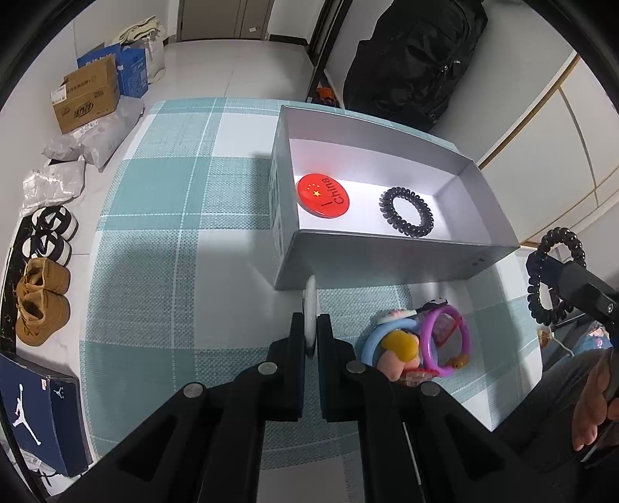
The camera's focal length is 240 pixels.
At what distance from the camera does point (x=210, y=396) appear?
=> About 6.7cm.
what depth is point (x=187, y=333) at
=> About 11.3cm.
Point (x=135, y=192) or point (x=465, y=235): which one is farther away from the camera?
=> Point (x=465, y=235).
